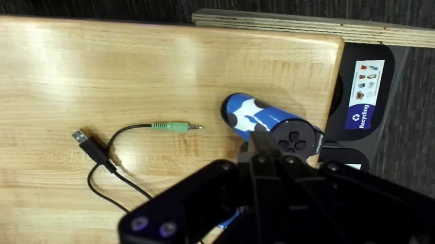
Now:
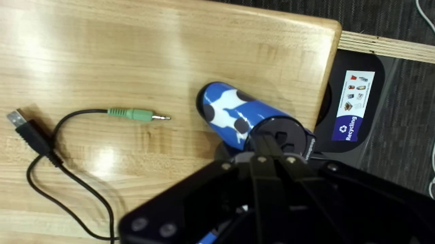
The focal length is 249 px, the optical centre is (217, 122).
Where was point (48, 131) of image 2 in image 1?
[103, 144]
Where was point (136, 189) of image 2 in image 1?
hidden
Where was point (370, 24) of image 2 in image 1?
[379, 9]
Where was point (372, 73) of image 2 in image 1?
[382, 61]
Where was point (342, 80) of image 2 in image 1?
[352, 71]
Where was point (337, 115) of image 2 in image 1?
[350, 104]
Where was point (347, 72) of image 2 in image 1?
[357, 62]
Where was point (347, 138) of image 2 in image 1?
[360, 126]
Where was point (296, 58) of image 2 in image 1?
[306, 70]
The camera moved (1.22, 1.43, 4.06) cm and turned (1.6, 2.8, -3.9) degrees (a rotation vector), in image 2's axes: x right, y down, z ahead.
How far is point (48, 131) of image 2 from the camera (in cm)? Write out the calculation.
In image 1: (103, 144)
Lens distortion: small
Corrected for the turn = (103, 144) rotated by (-1.6, -2.8, 3.9) degrees = (86, 143)
Shift in x = 86 − 48 = 38 px
Pixels from centre = 86 − 217 = -131 px
Depth = (focal length × move right − pixels from centre × move ahead) ÷ shift = (249 × 1.22 − (-131) × 4.06) ÷ 38 = (303.78 − (-531.86)) ÷ 38 = 835.64 ÷ 38 = 22.0 cm
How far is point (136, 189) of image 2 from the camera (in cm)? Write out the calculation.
In image 1: hidden, so can't triangulate
Depth by eye ≈ 23.8 cm
